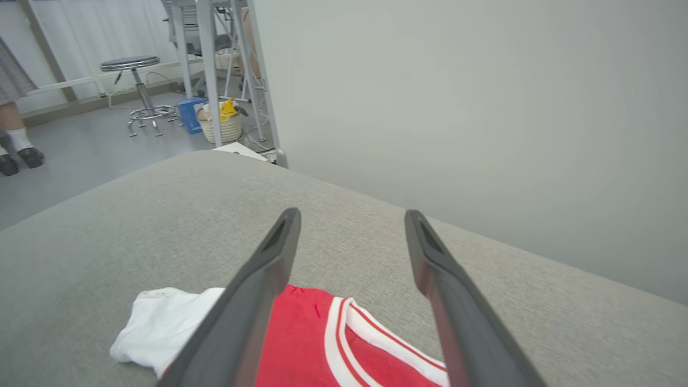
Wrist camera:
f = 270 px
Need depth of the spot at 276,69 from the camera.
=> 693 mm
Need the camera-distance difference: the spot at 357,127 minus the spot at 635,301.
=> 364 mm
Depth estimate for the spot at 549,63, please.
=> 355 mm
